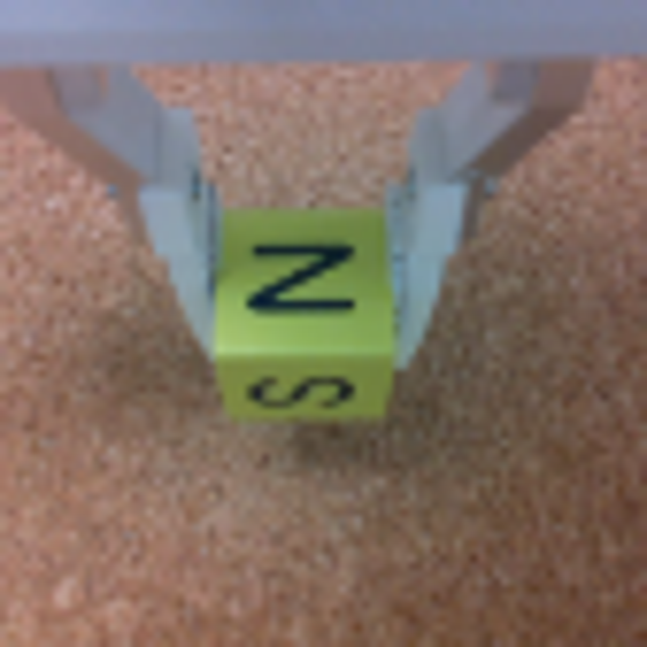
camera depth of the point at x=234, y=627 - 190 mm
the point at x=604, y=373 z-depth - 227 mm
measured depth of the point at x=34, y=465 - 210 mm
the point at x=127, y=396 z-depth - 221 mm
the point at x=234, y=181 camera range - 263 mm
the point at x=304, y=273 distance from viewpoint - 166 mm
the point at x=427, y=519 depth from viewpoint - 204 mm
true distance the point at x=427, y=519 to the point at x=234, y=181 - 125 mm
